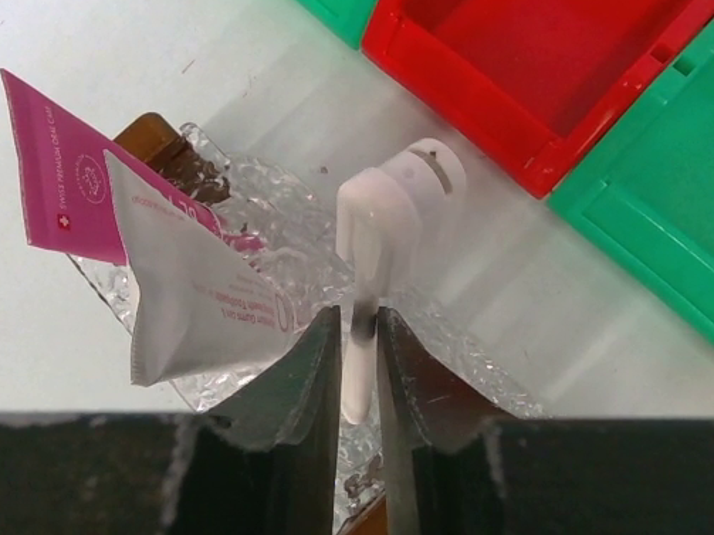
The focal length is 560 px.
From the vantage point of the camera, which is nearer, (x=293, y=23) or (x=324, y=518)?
(x=324, y=518)

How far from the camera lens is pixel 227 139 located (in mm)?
311

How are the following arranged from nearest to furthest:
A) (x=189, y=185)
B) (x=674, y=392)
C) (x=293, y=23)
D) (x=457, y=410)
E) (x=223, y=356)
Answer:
(x=457, y=410)
(x=223, y=356)
(x=189, y=185)
(x=674, y=392)
(x=293, y=23)

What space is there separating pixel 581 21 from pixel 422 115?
0.105 metres

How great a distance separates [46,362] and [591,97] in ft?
1.060

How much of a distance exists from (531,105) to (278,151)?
0.139 m

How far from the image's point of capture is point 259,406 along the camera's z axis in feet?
0.274

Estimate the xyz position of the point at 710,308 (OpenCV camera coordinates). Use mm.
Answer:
(154, 18, 239)

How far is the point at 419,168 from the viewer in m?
0.114

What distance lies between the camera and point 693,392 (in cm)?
26.0

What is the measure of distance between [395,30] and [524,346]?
0.168 meters

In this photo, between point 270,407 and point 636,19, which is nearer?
point 270,407

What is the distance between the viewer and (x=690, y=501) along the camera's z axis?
31 mm

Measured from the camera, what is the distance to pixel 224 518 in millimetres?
44

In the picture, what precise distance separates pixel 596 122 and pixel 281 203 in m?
0.157

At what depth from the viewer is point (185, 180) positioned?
0.767ft

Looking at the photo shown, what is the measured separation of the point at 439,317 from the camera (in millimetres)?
277

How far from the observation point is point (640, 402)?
26.1cm

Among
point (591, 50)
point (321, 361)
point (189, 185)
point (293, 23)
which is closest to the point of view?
point (321, 361)

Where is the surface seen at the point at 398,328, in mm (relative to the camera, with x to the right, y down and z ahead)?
(9, 14, 125)

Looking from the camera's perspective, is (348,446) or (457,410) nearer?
(457,410)

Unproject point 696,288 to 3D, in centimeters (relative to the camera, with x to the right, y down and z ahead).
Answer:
(14.8, 0.9, 23.9)

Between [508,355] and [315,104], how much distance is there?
171 mm
